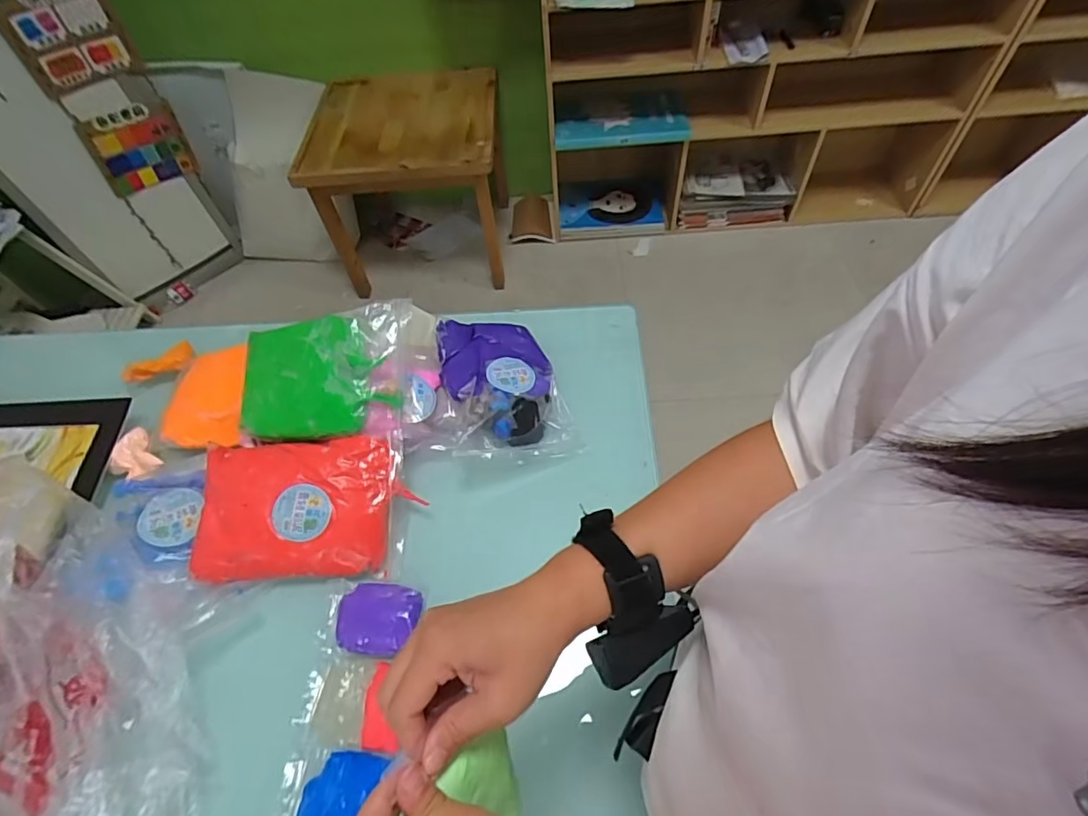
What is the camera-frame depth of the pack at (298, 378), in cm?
72.2
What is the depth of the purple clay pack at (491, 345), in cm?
79.2
